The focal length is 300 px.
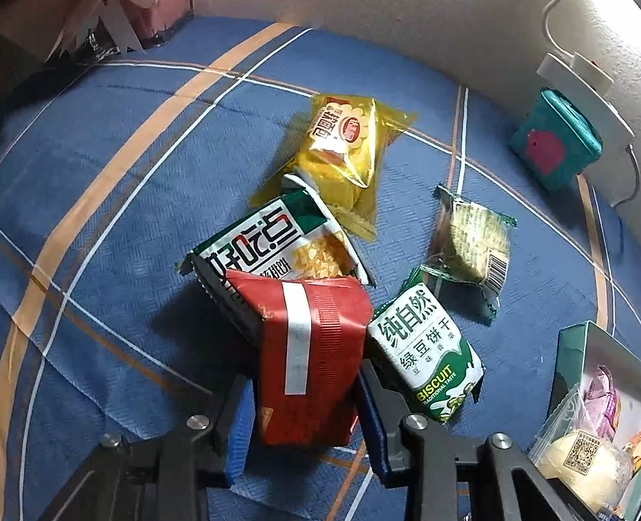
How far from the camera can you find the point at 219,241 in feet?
0.398

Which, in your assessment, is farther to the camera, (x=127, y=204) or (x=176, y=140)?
(x=176, y=140)

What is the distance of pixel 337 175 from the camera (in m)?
0.145

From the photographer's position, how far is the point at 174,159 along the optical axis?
179 millimetres

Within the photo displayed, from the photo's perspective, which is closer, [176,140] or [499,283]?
[499,283]

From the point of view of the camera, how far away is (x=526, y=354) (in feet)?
0.536

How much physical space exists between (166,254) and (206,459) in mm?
123

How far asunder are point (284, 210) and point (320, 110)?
3.06 inches

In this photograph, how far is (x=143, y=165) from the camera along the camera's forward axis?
174 mm

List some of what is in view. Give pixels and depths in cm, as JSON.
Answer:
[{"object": "red packet", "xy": [309, 361], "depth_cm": 10.1}, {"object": "woven blue cloth", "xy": [122, 232], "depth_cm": 15.3}]

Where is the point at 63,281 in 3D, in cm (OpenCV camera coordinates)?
(-16.1, 0.8, 13.3)

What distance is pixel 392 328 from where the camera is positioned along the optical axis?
0.436 ft

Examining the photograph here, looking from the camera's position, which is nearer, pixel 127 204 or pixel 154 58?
pixel 127 204

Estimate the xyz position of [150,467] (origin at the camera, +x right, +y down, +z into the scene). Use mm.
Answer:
(-45, 54, 54)

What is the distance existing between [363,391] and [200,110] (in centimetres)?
22.7

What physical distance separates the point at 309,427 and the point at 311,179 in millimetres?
112

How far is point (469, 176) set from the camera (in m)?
0.213

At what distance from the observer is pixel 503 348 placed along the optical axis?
0.532ft
